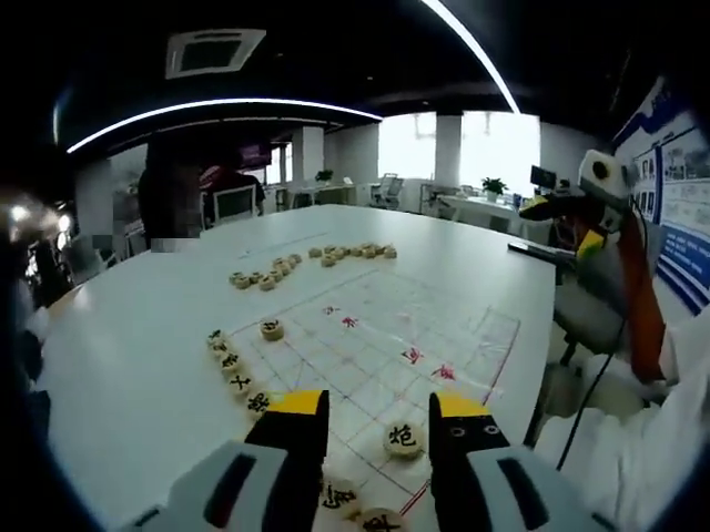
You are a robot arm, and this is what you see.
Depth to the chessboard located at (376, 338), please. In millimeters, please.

Measured from the camera, the chessboard located at (376, 338) is 241 millimeters away.

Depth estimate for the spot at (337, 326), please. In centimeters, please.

In camera coordinates, the spot at (337, 326) has a depth of 26 centimeters.

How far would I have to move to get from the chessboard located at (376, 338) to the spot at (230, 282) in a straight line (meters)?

The 3D distance between the chessboard located at (376, 338) and the spot at (230, 282) comes to 0.29 meters.

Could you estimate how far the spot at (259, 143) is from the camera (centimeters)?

In camera coordinates, the spot at (259, 143) has a depth of 257 centimeters.

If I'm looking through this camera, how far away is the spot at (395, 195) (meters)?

Looking through the camera, the spot at (395, 195) is about 4.11 meters away.

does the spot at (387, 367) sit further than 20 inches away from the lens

No

